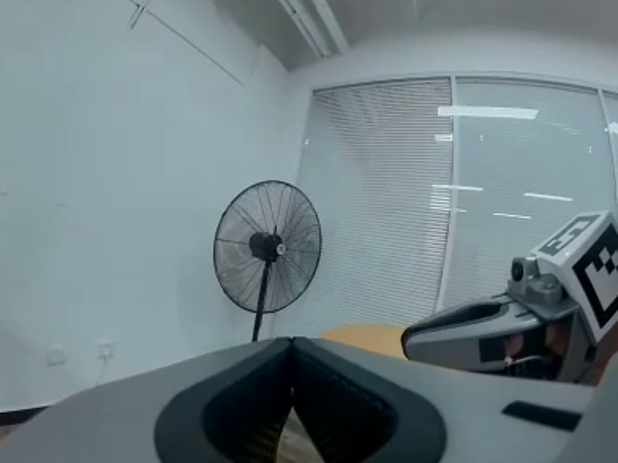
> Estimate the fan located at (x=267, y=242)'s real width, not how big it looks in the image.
~74.2 cm
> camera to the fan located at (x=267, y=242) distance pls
~145.1 cm
